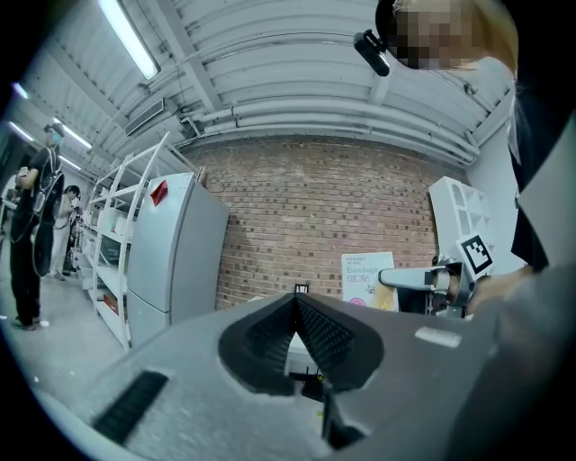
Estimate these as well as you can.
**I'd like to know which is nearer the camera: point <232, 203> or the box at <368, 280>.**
It's the box at <368, 280>.

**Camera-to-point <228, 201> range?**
I'd say 133 cm.

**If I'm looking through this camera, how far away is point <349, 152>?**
It's about 136 cm away.

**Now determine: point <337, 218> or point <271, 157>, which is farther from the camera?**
Point <271, 157> is further away.

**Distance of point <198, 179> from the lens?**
It's about 135 cm away.

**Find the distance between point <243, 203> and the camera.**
Roughly 131 cm.

